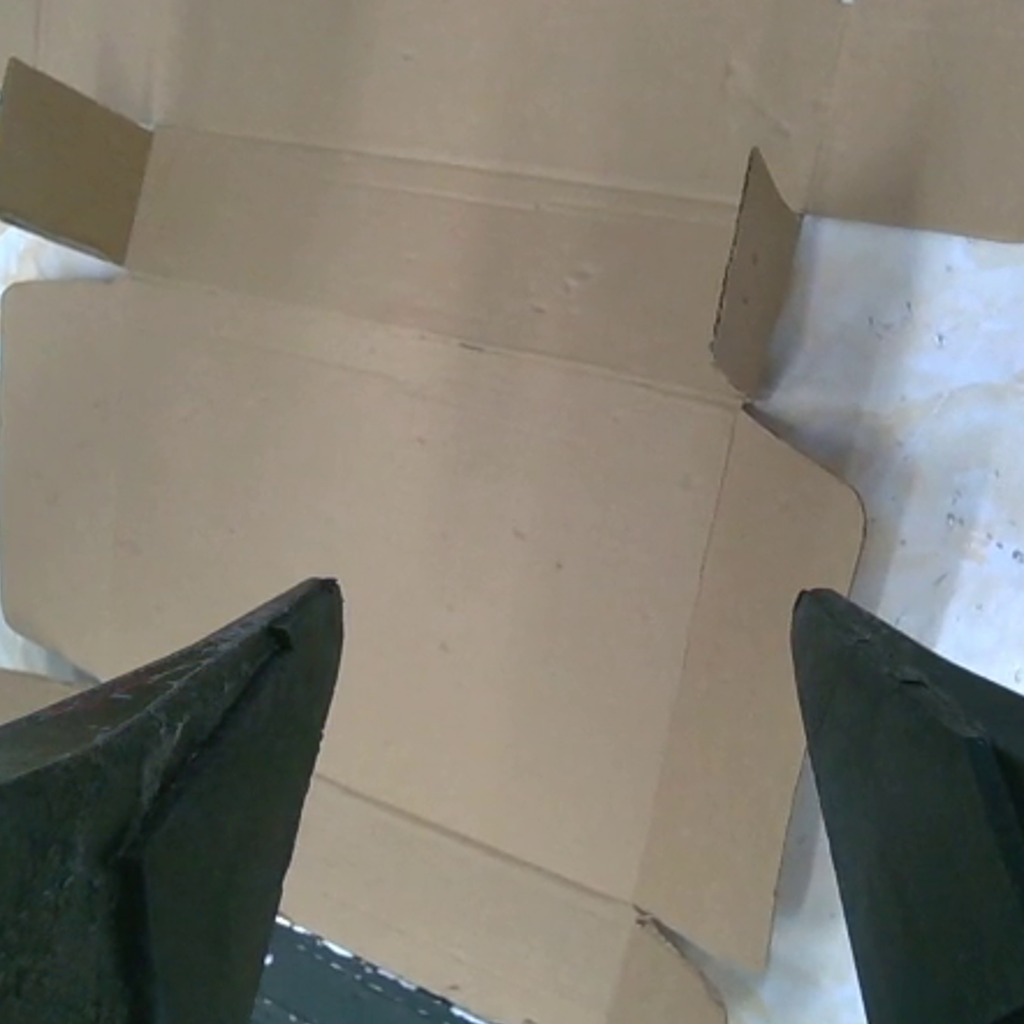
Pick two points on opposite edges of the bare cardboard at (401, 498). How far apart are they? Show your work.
Real size: about 30.5 cm
Edge pixels: (345, 945), (443, 165)
Size in pixels = sqrt((443 - 345)^2 + (945 - 165)^2) = 786 px
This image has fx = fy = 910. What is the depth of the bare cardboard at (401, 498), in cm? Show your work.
Distance from the camera = focal length * real size / size in pixels = 910 * 30.5 / 786 = 35.3 cm
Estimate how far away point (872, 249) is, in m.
0.267
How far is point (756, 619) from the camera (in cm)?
29.0
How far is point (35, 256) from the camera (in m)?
0.388
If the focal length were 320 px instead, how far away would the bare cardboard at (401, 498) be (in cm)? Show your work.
Distance from the camera = focal length * real size / size in pixels = 320 * 30.5 / 786 = 12.4 cm
